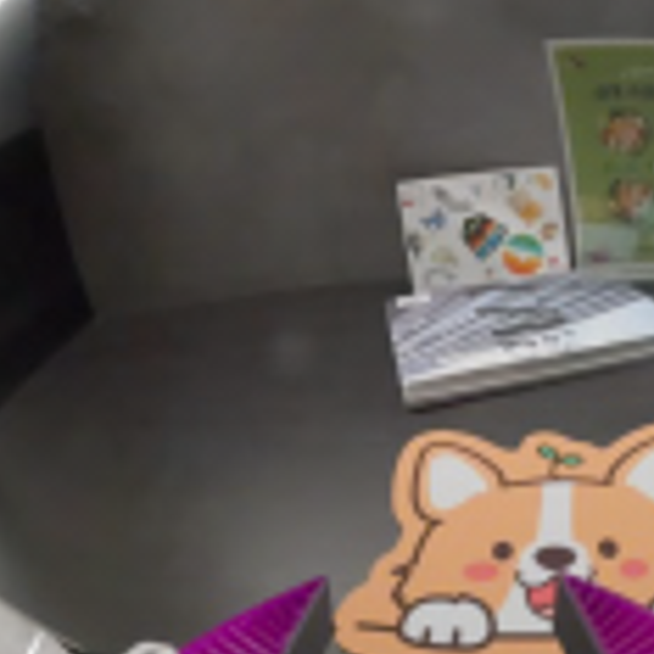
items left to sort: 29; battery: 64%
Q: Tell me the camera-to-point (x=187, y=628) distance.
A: 25.7 cm.
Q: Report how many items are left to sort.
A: 29 items
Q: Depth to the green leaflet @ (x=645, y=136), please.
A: 44.9 cm.
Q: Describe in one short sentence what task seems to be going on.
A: A gripper seems to be reaching toward a cartoon dog cutout, perhaps to pick it up.
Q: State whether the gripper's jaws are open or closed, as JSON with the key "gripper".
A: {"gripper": "open"}
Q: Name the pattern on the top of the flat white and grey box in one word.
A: Stripes
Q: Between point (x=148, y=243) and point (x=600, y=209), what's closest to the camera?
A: Point (x=600, y=209).
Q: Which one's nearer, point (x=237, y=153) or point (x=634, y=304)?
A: Point (x=634, y=304).
